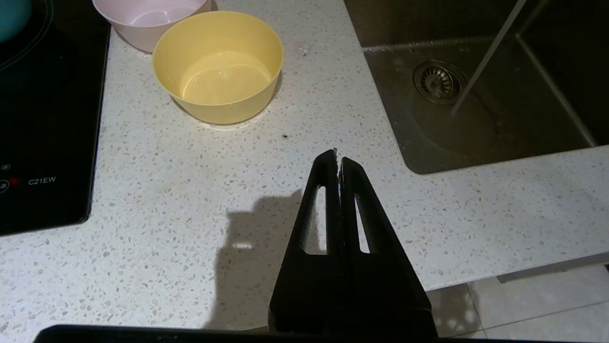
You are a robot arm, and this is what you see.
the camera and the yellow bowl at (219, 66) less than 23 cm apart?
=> No
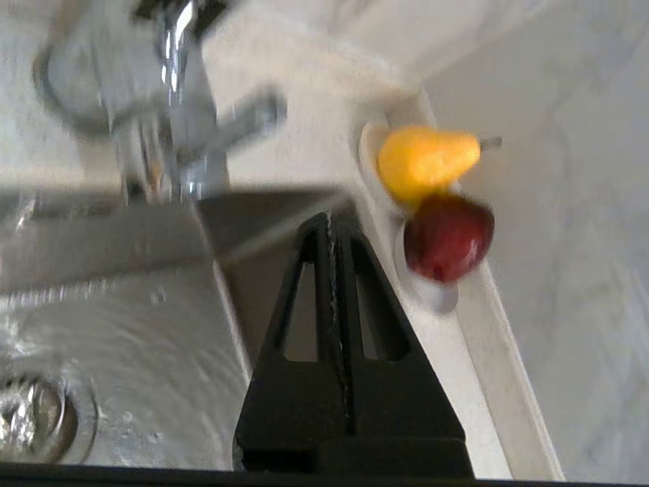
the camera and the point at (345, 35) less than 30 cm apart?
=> No
